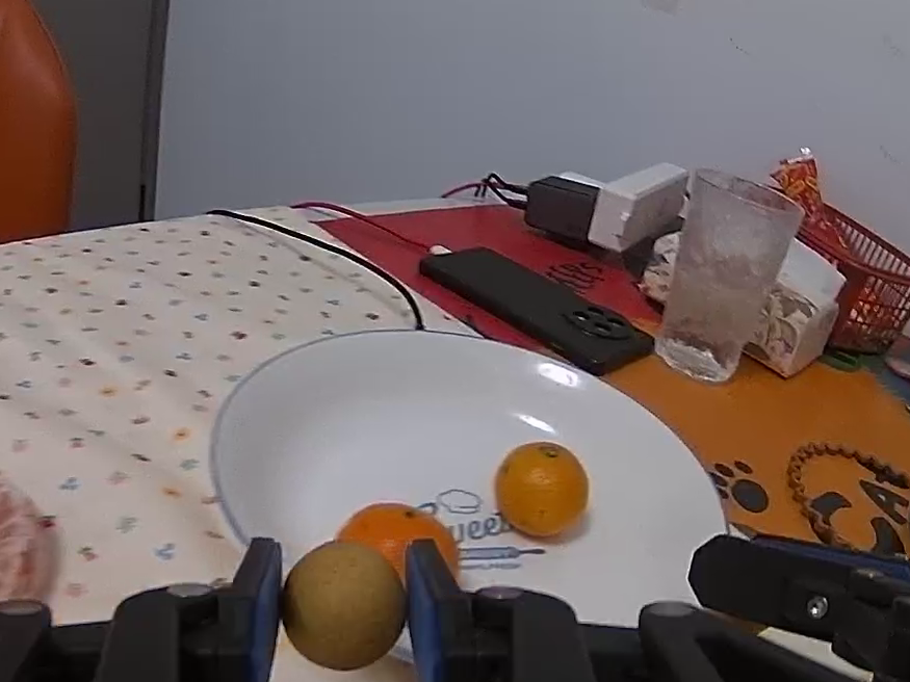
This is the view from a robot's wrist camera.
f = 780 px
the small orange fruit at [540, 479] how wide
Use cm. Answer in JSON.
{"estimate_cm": 3.8}

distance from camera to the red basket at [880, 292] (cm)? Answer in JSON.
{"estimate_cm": 52.5}

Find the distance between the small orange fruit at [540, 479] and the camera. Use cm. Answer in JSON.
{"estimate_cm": 29.8}

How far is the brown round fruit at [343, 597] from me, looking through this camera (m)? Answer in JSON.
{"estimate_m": 0.135}

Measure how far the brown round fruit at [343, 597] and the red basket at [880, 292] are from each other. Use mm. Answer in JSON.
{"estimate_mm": 597}

